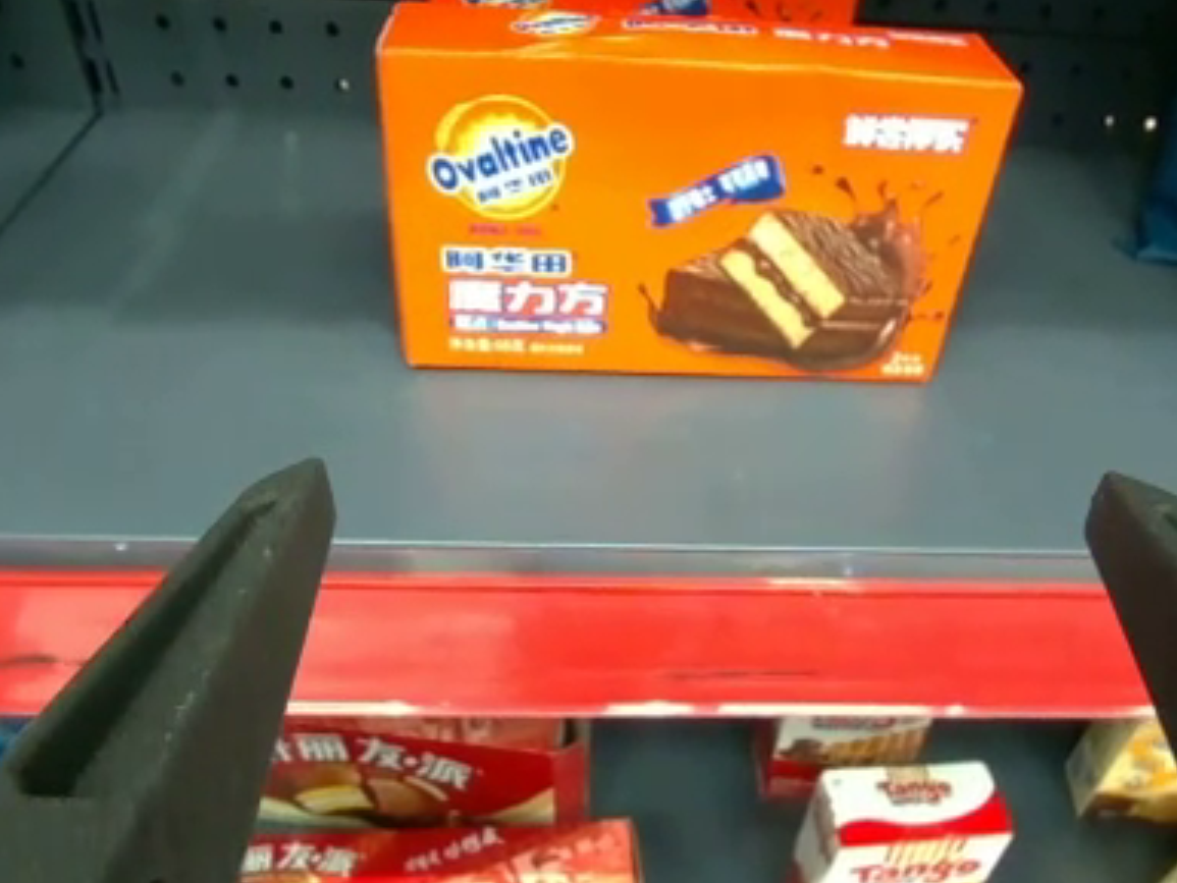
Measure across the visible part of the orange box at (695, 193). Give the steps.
Actual size ≈ 17.4 cm
Endpoints: (390, 183), (986, 204)
Size in the image = √((986 − 390)² + (204 − 183)²) = 596 px
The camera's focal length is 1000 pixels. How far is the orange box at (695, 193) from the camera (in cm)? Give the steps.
Distance from the camera = focal length × actual size / size in the image = 1000 × 17.4 / 596 = 29.2 cm
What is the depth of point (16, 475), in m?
0.284
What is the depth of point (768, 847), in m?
0.648
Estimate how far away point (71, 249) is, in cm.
37.8
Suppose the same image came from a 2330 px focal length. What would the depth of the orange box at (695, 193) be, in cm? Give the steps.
Distance from the camera = focal length × actual size / size in the image = 2330 × 17.4 / 596 = 68.0 cm
